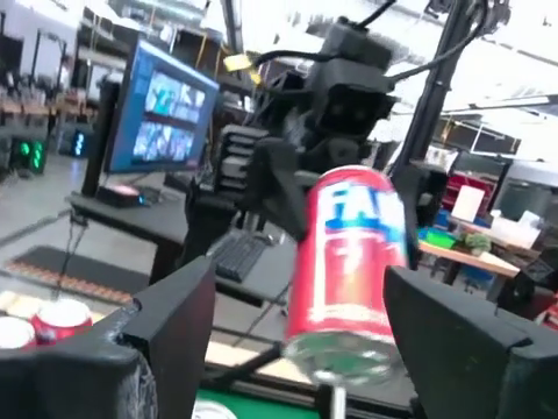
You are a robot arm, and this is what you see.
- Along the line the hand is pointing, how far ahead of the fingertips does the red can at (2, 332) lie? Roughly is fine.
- 20cm
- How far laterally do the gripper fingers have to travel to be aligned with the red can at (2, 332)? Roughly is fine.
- 26cm to the left
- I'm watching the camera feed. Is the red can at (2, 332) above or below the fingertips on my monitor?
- below
